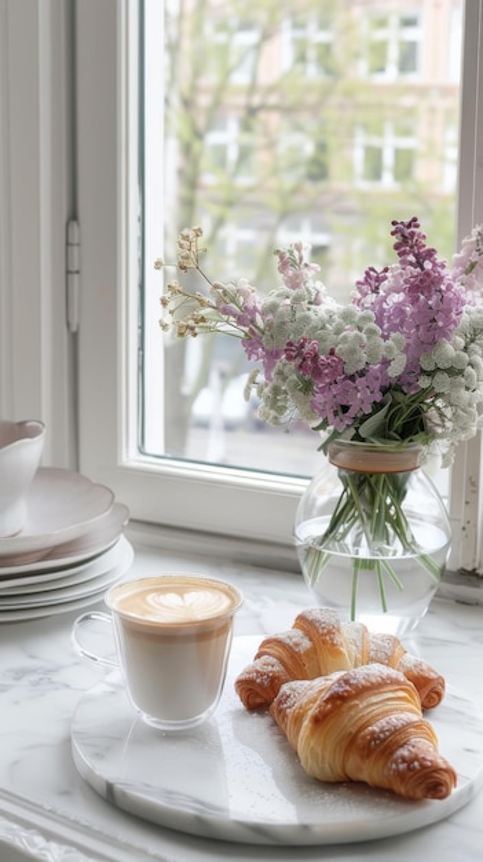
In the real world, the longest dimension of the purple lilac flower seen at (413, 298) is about 0.13m.
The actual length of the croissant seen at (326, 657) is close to 0.14m.
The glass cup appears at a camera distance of 1.27m.
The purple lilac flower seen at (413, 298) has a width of 0.08m.
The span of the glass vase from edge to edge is 0.13m.
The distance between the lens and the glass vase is 1.44m.
